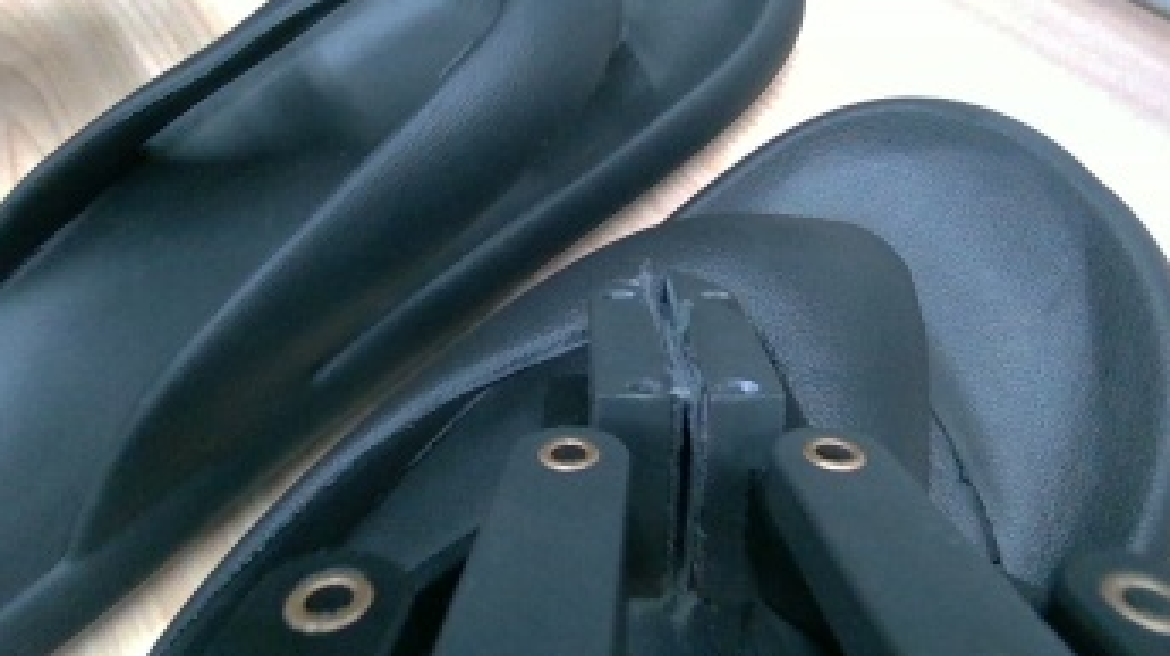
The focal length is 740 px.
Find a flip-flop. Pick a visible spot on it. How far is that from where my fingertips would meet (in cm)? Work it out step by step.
Where the fingertips would meet: pixel (655, 341), depth ≈ 11.2 cm
Flip-flop: pixel (192, 239), depth ≈ 18.0 cm
Ahead = object depth − fingertip depth = 18.0 − 11.2 = 6.8 cm
Right of the fingertips ≈ -10.8 cm
Down from the fingertips ≈ -2.1 cm
Total distance = √(ahead² + right² + down²) = √(6.8² + (-10.8)² + (-2.1)²) = 12.9 cm
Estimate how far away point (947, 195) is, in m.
0.151
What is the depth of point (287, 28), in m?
0.158
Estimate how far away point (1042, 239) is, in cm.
13.7
